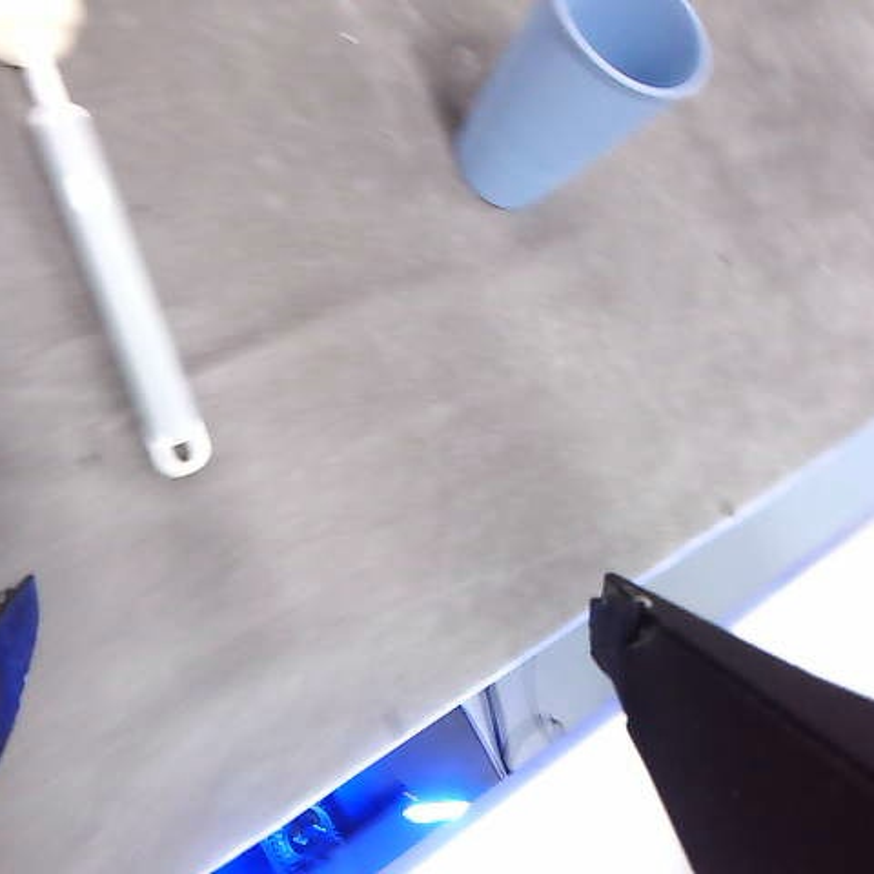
Operator: Measuring sideways from the cup, which edge of the frame, right or left, could a ruler reach in the shortest distance?
Robot: right
Operator: If the hand sits mid-frame, which side of it, left or right, has less room to spare because of the cup?
Robot: right
